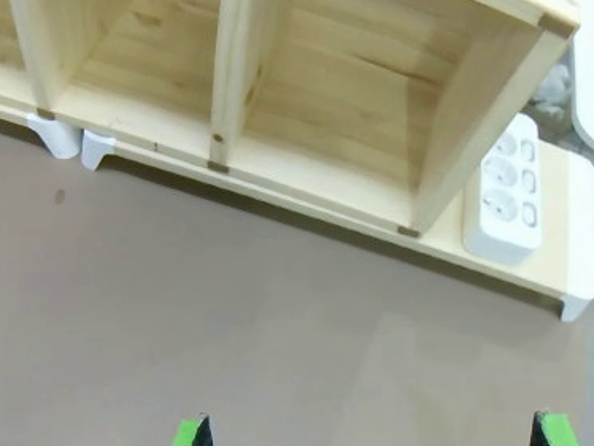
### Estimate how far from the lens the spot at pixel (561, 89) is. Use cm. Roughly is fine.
111 cm.

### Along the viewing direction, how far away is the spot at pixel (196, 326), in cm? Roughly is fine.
52 cm.

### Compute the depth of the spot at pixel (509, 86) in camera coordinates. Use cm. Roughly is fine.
36 cm.

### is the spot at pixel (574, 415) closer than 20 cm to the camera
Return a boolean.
False

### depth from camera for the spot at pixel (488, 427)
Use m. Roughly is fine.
0.51 m.

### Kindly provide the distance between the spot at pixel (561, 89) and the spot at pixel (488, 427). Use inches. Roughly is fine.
34 in.

